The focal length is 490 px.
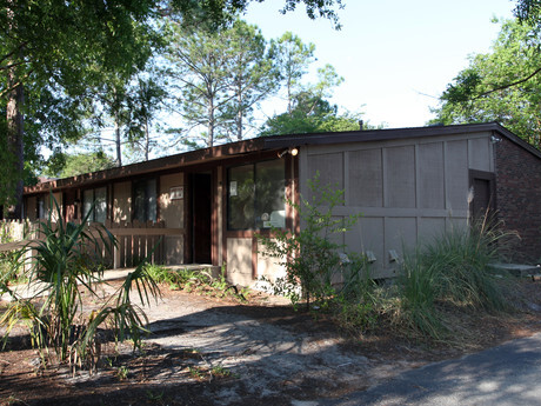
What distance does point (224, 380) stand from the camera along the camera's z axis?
4.34 meters

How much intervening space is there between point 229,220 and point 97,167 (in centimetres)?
3216

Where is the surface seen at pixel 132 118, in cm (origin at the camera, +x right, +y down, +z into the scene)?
(-442, -271, 1567)

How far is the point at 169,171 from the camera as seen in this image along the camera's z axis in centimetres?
1185

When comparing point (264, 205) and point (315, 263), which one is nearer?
point (315, 263)

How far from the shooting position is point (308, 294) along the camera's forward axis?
696 cm

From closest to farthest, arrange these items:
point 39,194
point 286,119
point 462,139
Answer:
point 462,139
point 39,194
point 286,119

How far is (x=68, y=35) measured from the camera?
8.55m

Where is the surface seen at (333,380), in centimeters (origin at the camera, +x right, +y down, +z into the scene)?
(60, 170, 464)

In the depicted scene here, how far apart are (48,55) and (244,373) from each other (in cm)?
739

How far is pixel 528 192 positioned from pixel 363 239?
6.32 m

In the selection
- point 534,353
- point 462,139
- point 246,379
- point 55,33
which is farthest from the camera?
point 462,139

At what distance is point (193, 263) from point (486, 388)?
750 cm

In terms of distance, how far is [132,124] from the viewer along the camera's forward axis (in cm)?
1532

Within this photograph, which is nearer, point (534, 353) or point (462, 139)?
point (534, 353)

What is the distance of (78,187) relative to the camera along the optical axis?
16.0 metres

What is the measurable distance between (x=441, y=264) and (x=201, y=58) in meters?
27.2

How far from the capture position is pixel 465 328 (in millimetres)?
6366

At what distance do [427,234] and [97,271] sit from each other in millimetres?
7682

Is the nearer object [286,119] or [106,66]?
[106,66]

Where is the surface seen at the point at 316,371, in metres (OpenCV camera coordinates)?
(0.46, 1.68, 4.85)

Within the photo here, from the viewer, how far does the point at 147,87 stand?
634 inches

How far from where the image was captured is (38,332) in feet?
14.1
